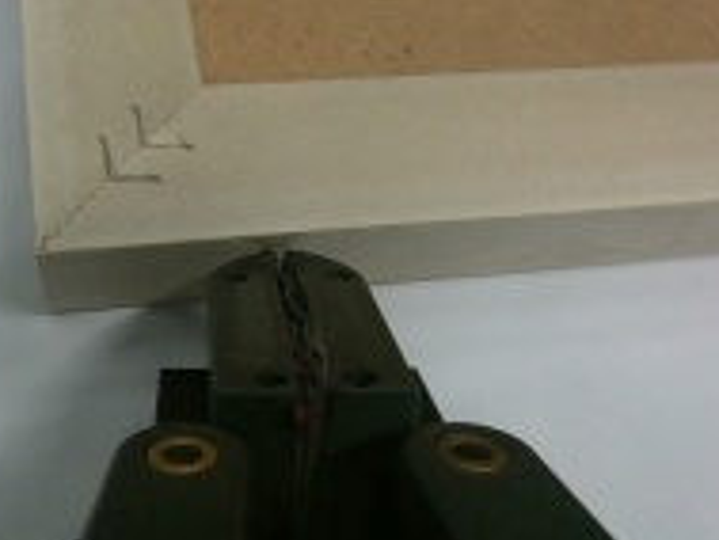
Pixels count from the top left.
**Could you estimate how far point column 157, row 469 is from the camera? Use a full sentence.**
Seen from the camera, point column 157, row 469 lies at a depth of 6.7 cm.

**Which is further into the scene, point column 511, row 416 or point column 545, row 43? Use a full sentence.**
Between point column 545, row 43 and point column 511, row 416, the one that lies farther from the camera is point column 545, row 43.

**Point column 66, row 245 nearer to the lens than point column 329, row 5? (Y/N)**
Y

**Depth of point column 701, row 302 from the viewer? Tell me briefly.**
Point column 701, row 302 sits 13.9 cm from the camera.

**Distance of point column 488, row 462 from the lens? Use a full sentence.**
The distance from the camera to point column 488, row 462 is 7.4 cm.

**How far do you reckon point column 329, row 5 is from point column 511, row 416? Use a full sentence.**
A string stretched from point column 329, row 5 to point column 511, row 416 would measure 7.7 cm.

